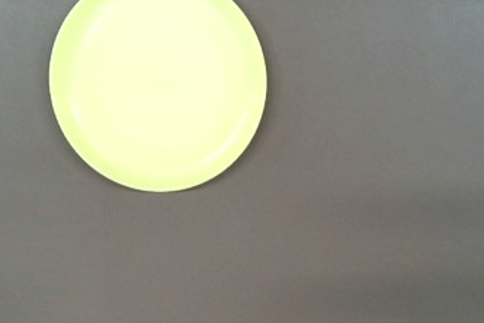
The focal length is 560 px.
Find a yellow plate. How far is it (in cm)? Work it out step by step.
Location: (159, 80)
Opposite edges: (48, 80), (266, 80)
Size in the image = 266 − 48 = 218 px
Actual size ≈ 18.7 cm
Distance from the camera = focal length × actual size ÷ size in the image = 560 × 18.7 ÷ 218 = 48.0 cm
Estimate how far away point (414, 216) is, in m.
0.520
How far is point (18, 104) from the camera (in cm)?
50.1
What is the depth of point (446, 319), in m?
0.541
